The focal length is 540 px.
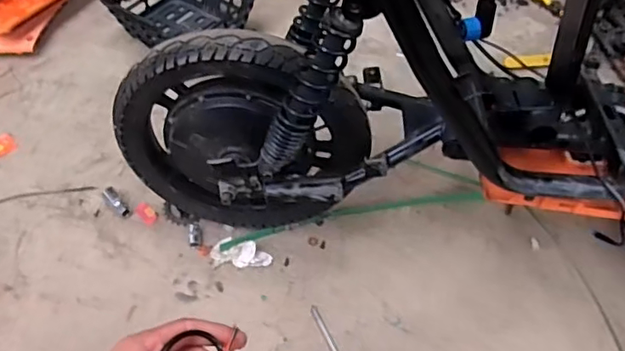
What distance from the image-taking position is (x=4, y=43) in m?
1.18

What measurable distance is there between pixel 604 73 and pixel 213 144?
0.91m

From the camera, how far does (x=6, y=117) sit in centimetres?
108.9

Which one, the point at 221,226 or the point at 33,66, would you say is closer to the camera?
the point at 221,226

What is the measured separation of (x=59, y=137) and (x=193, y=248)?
41.7 cm

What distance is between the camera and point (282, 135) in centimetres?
65.5

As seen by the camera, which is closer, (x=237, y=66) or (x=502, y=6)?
(x=237, y=66)

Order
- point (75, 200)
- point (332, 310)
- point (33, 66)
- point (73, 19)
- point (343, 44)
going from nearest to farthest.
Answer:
point (343, 44) < point (332, 310) < point (75, 200) < point (33, 66) < point (73, 19)

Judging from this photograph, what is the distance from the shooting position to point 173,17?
1.33m

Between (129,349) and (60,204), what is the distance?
74.2 cm

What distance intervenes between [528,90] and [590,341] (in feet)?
1.30

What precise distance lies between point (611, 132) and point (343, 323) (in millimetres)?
456

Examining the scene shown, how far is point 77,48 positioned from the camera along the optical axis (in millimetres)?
1221

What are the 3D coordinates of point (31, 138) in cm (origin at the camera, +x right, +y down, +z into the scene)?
(-59.4, -7.8, 106.4)

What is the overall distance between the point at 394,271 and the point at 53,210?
24.68 inches

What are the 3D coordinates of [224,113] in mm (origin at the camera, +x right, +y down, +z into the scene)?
(-125, -88, 742)

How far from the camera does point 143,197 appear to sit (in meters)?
0.97

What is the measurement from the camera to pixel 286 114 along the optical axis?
64.0 cm

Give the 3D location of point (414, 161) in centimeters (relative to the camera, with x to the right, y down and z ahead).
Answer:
(19.2, -3.0, 106.4)

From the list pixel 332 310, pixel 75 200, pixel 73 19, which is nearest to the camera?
pixel 332 310

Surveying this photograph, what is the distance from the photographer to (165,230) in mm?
932

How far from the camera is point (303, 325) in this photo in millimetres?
851
